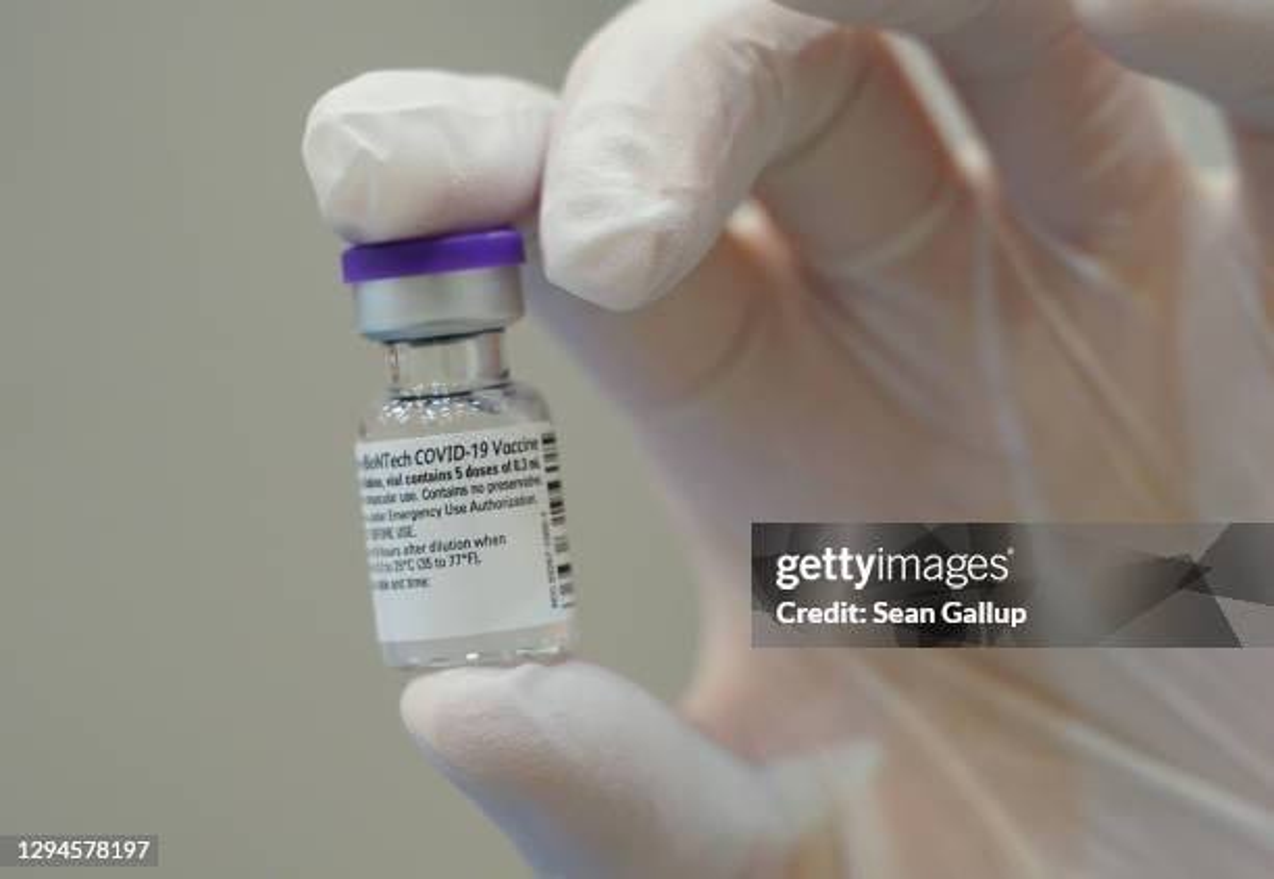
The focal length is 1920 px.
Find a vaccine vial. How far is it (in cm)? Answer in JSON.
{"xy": [459, 463], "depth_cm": 15.5}
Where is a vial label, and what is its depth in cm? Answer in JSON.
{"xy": [465, 532], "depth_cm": 15.5}
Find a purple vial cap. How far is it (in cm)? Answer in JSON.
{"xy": [434, 255], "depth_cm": 15.6}
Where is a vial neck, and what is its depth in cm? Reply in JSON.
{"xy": [446, 365], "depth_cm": 16.8}
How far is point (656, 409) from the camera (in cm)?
20.5
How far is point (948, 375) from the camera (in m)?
0.20
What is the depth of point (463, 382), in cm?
16.7
